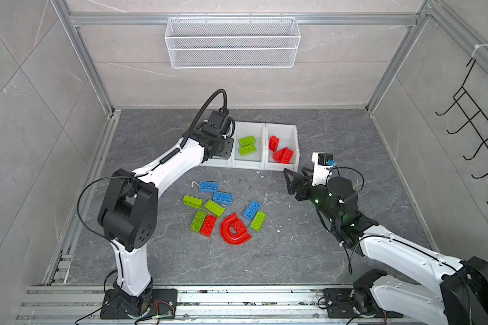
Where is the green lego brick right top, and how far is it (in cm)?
(247, 149), 107.8 cm
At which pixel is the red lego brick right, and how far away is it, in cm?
(274, 141), 104.5 cm
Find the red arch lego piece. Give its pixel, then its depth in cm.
(232, 230), 88.1 cm
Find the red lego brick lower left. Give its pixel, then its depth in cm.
(208, 225), 87.5 cm
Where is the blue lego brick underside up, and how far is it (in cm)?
(249, 213), 90.4 cm
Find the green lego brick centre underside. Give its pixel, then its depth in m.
(259, 218), 0.905 m
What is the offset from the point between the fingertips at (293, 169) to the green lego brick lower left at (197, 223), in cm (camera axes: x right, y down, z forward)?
-29.9, 17.9, 3.8
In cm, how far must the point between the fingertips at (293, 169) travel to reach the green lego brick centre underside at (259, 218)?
20.7
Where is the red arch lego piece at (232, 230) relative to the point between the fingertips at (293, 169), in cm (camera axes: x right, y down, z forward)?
-18.7, 20.1, 3.7
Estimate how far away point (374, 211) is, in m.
0.924
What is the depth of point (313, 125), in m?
1.177
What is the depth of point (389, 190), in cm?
97.9
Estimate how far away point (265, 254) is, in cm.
83.8
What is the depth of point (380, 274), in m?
0.666
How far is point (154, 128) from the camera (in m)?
1.161
